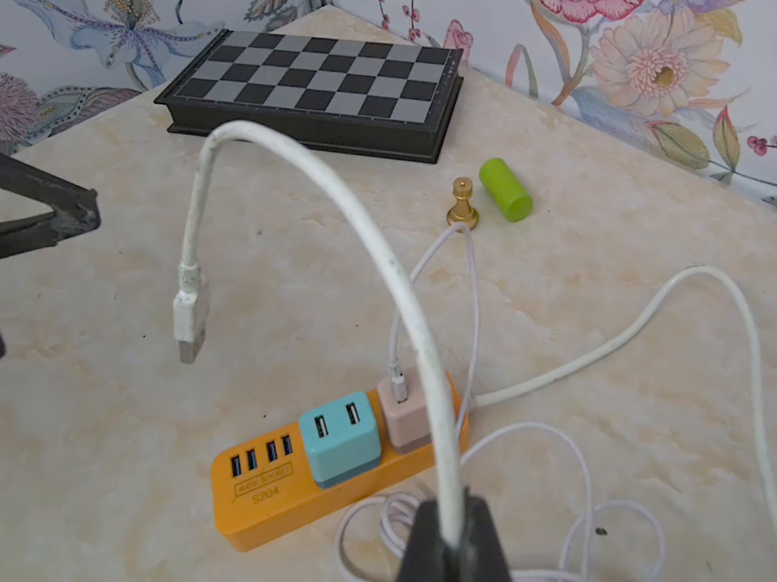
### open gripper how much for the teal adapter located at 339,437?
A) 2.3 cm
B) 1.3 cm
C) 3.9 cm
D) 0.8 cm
C)

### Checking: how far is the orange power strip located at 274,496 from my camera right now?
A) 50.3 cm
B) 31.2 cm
B)

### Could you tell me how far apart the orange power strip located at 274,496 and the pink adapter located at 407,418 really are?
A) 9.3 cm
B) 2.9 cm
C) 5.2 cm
A)

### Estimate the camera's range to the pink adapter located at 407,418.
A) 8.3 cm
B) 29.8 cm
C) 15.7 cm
B)

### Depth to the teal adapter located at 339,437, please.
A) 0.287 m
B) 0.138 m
A)

